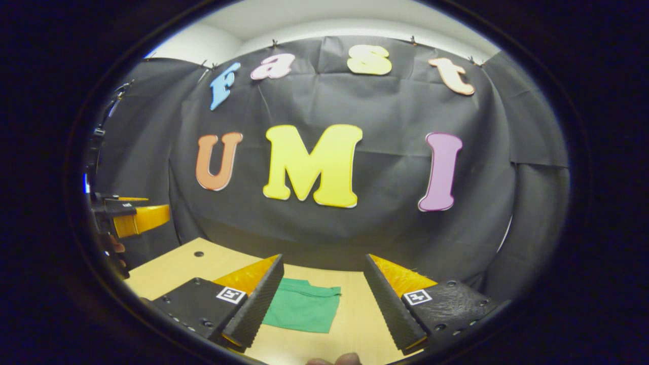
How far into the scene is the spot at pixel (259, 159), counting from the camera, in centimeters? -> 59.2
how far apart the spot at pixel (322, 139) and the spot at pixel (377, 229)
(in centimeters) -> 40.0
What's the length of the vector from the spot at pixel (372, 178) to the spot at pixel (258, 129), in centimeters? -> 48.1
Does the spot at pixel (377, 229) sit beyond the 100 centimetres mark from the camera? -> no
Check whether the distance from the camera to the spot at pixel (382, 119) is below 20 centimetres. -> no
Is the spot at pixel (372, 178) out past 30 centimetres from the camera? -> yes
